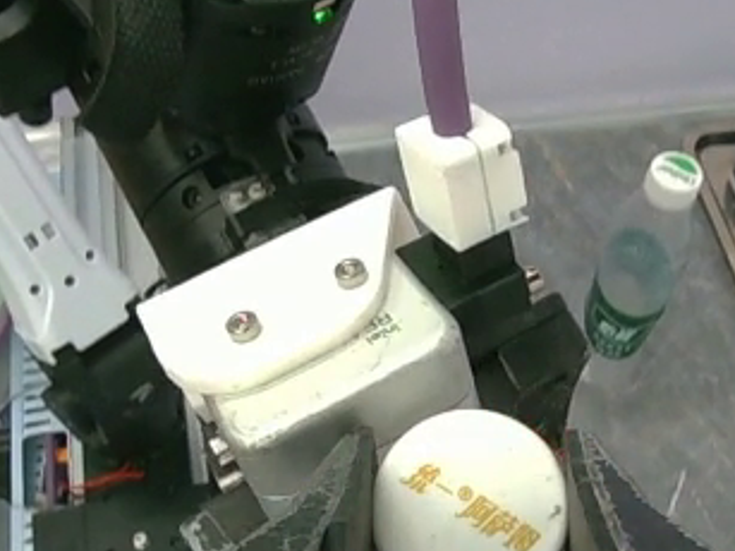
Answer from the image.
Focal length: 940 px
### Which lies at the greater depth: pixel (333,65) or pixel (41,279)?
Pixel (333,65) sits farther back.

### Could you check if pixel (46,298) is closer to the camera than 20cm?
Nope

### Depth reading at pixel (223,101)?
I'd estimate 21.2cm.

### Depth reading at pixel (650,190)?
54.4cm from the camera.

### What's the depth to pixel (661,223)?
Approximately 55.7cm.

### distance from camera to pixel (609,247)?
It's about 60.1cm away.

